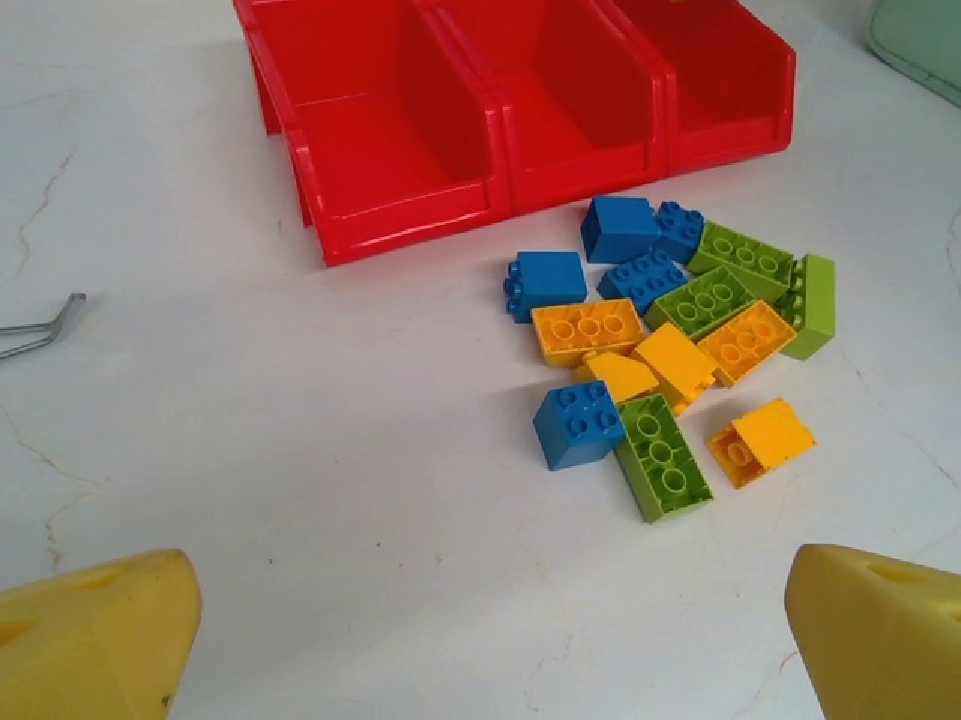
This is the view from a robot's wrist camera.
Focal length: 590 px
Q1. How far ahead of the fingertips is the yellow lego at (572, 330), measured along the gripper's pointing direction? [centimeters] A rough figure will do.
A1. 24 cm

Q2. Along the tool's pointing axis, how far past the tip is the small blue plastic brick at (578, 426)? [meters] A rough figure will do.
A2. 0.18 m

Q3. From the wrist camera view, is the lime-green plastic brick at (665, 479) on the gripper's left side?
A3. no

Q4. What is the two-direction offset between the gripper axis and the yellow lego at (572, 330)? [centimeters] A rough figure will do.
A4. right: 5 cm, then down: 6 cm

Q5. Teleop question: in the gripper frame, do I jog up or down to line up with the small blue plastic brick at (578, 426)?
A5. down

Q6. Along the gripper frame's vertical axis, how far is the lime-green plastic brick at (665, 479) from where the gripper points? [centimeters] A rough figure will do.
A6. down: 12 cm

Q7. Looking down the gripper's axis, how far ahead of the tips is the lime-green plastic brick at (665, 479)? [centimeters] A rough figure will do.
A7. 18 cm

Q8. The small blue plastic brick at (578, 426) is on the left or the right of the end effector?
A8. right

